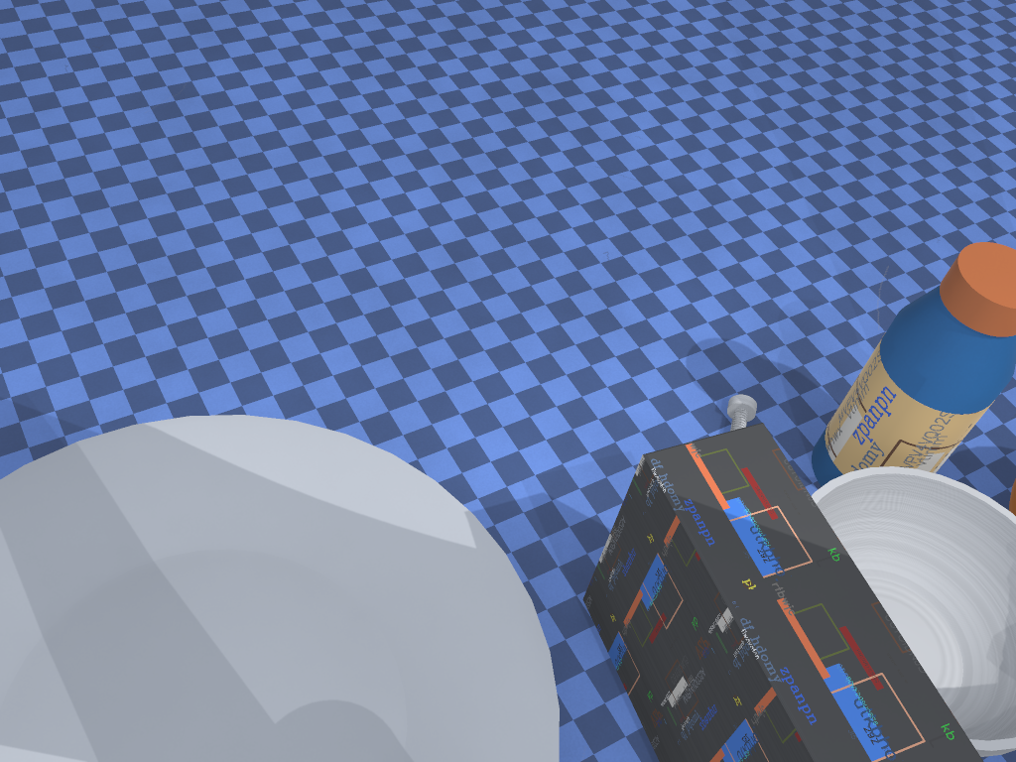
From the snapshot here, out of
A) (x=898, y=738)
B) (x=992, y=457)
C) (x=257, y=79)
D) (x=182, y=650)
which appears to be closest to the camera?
(x=898, y=738)

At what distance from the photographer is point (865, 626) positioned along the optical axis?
27.0cm

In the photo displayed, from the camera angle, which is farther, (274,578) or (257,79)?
(257,79)

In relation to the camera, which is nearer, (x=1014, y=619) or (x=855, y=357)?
(x=1014, y=619)

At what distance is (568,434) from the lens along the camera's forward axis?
1.346ft

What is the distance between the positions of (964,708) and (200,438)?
27.7 centimetres

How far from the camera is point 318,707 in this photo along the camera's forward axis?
0.32 meters

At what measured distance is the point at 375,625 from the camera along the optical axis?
344 mm

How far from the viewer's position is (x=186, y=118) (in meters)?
0.50

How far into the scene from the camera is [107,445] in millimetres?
356

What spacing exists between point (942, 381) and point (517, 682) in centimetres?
17.1

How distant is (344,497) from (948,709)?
0.657ft

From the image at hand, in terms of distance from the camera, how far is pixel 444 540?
35.4 cm

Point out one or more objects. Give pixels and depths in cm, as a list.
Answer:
- bottle [930, 372]: 34.6 cm

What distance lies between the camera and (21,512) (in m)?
0.34

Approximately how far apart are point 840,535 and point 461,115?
0.28m

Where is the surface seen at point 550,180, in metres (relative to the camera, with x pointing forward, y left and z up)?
(0.506, -0.021, 0.098)

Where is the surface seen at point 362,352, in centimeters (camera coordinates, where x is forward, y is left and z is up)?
(42.2, 5.9, 1.1)
